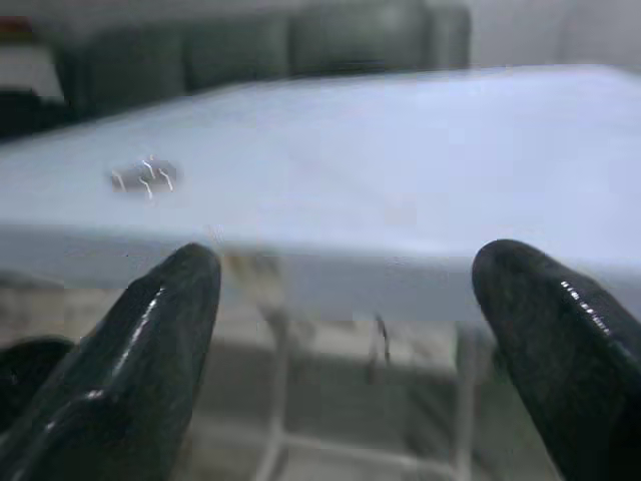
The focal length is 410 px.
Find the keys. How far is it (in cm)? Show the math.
Location: (144, 177)
Edges: (113, 187), (176, 170)
Span in the image = √((176 − 113)² + (187 − 170)²) = 65 px
Real span ≈ 4.6 cm
Depth = focal length × real span / span in the image = 410 × 4.6 / 65 = 29.0 cm
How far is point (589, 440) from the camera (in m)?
0.063
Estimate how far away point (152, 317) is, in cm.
6.5
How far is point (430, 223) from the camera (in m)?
0.202
